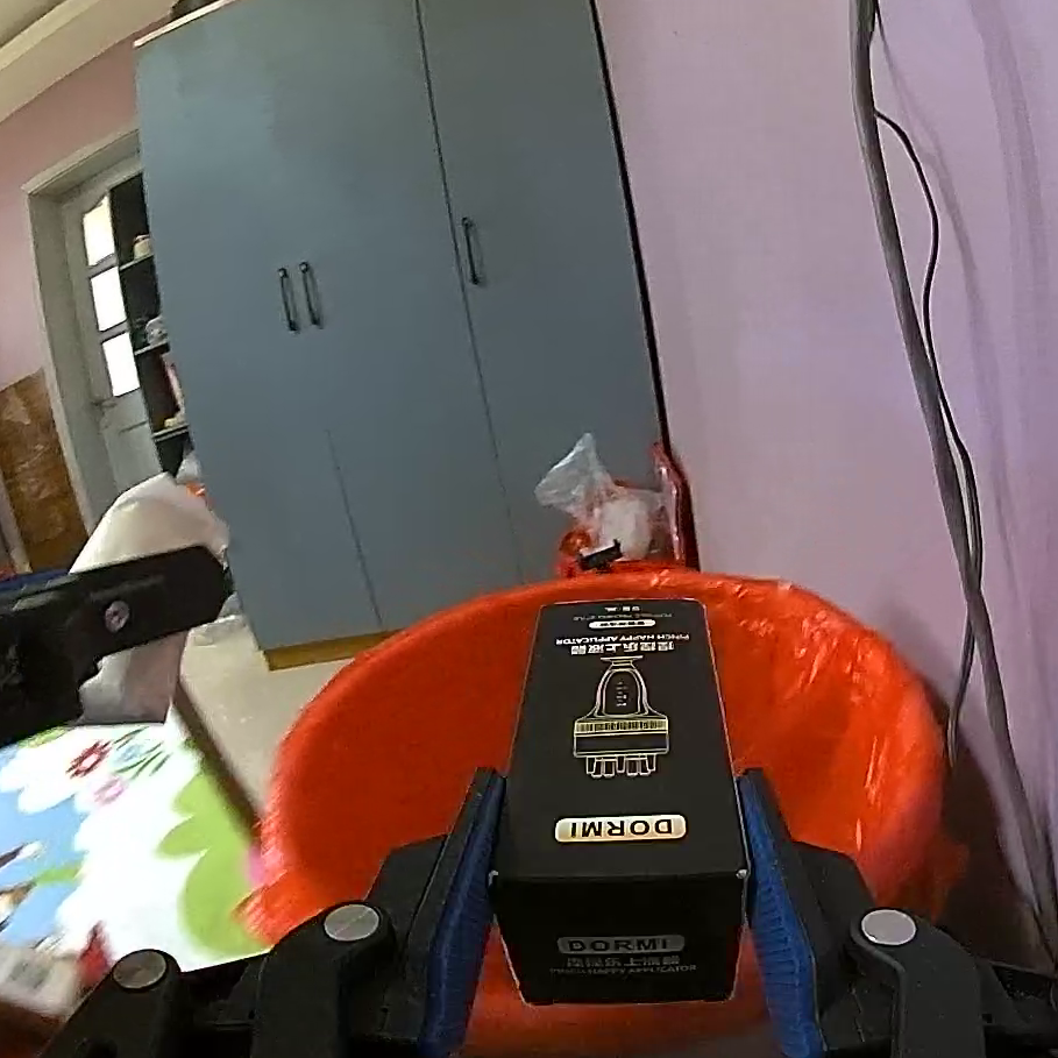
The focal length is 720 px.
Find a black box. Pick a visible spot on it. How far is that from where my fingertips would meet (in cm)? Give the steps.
Where the fingertips would meet: pixel (626, 811), depth ~ 12.9 cm
Black box: pixel (622, 766), depth ~ 11.8 cm
Forward = object depth - fingertip depth = 11.8 - 12.9 = -1.1 cm
Right of the fingertips ~ -0.1 cm
Down from the fingertips ~ -1.1 cm
Distance = sqrt(forward**2 + right**2 + down**2) = sqrt((-1.1)**2 + (-0.1)**2 + (-1.1)**2) = 1.6 cm
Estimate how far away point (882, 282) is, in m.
0.27
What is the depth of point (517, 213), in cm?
144.3
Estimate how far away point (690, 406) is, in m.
1.15
